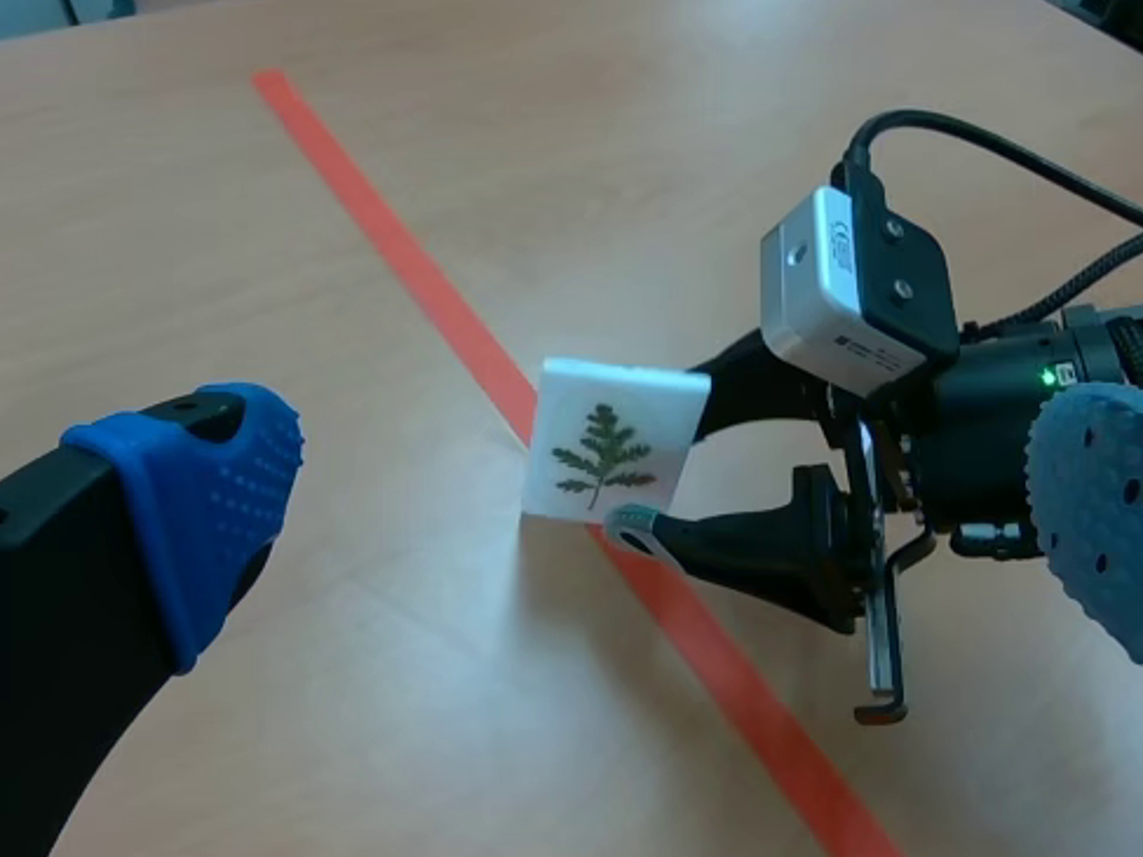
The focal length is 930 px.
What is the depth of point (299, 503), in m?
0.349
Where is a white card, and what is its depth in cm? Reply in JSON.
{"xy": [613, 428], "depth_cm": 30.9}
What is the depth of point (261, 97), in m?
0.506
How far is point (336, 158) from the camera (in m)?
0.479
